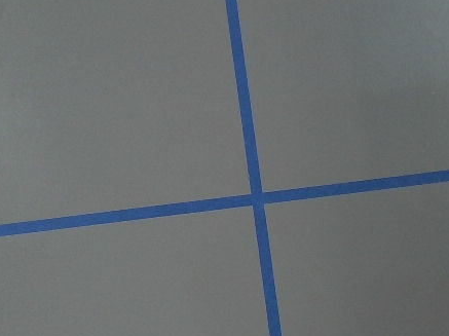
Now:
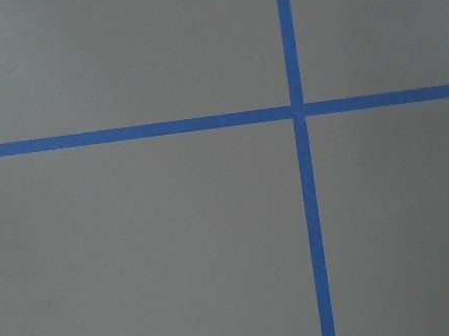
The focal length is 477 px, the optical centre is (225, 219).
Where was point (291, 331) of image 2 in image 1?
out of view
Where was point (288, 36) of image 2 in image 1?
[248, 133]
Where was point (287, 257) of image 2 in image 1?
[247, 331]
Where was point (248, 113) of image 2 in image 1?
[212, 200]
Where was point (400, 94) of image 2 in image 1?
[346, 185]
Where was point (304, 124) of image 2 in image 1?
[262, 211]
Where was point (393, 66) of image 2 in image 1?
[340, 160]
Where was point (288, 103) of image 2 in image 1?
[248, 192]
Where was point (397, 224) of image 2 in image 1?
[344, 301]
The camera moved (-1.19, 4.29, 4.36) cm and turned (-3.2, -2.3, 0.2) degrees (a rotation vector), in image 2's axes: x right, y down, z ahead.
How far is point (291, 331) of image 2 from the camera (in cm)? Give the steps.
In image 1: out of view, so can't triangulate
Depth by eye: about 36.5 cm
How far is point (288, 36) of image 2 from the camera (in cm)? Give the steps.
In image 1: (248, 133)
Lens distortion: small
Corrected for the turn = (248, 133) rotated by (3.2, 2.3, -0.2) degrees = (267, 105)
Disparity in y = 105 - 36 = 69 px
Pixels from centre = 105 - 219 = -114 px
Depth = (focal length * move down - pixels from centre * move ahead) / disparity = (477 * 4.29 - (-114) * 4.36) / 69 = (2046.33 - (-497.04)) / 69 = 2543.37 / 69 = 36.9 cm
